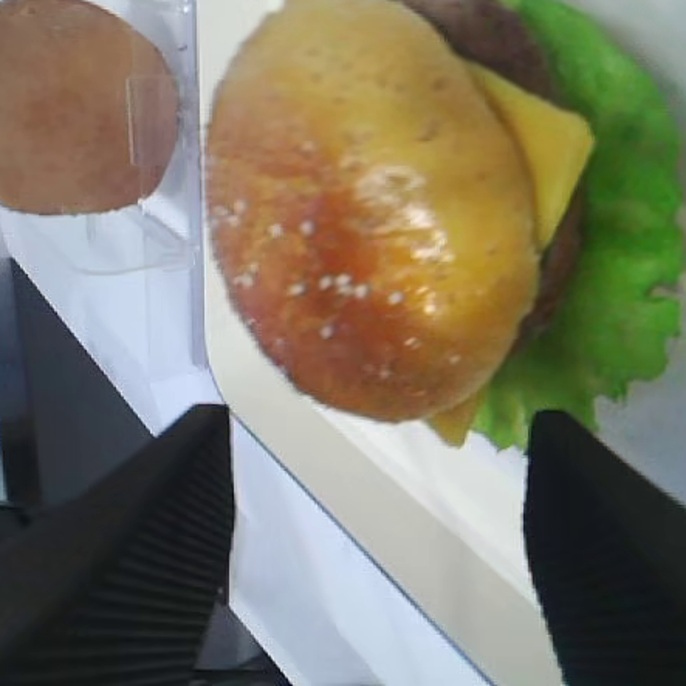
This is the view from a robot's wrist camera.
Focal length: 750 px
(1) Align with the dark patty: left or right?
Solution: right
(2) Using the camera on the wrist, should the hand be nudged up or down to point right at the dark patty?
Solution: up
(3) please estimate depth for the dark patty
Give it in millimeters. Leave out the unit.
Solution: 149
